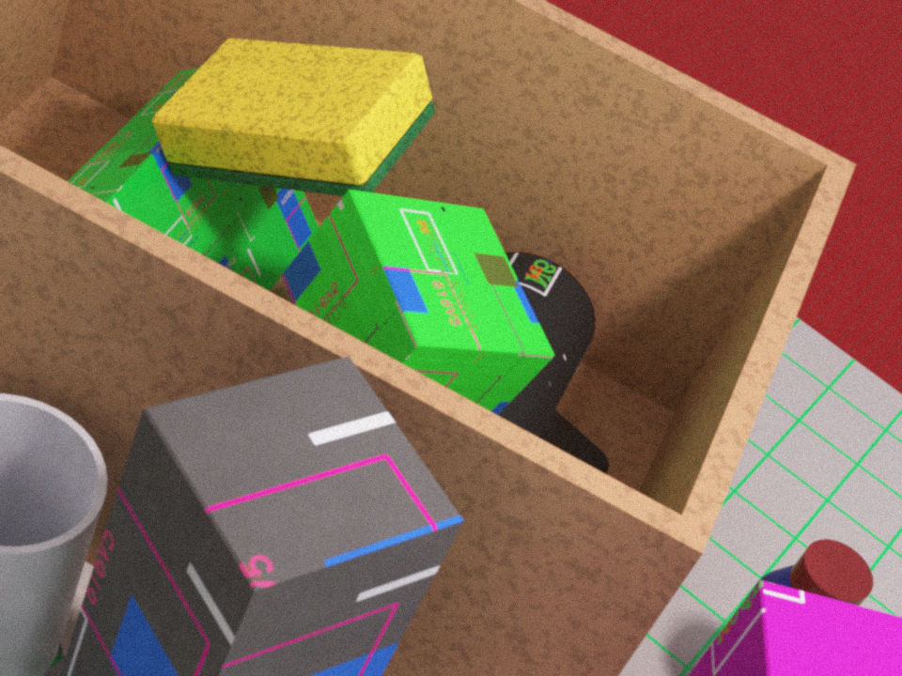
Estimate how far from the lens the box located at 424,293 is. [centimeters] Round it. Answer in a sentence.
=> Seen from the camera, the box located at 424,293 lies at a depth of 70cm.
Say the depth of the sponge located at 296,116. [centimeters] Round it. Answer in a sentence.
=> The range from the camera to the sponge located at 296,116 is 73cm.
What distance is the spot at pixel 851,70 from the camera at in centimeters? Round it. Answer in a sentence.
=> The camera sees the spot at pixel 851,70 at a depth of 283cm.
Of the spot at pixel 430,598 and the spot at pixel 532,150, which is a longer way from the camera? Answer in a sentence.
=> Ranking the spot at pixel 430,598 and the spot at pixel 532,150 by depth, the farther comes out as the spot at pixel 532,150.
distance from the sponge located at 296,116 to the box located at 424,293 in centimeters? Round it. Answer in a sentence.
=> The estimated distance from the box located at 424,293 to the sponge located at 296,116 is 9cm.
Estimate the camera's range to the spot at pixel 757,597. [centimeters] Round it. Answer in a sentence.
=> The spot at pixel 757,597 has a depth from the camera of 56cm.
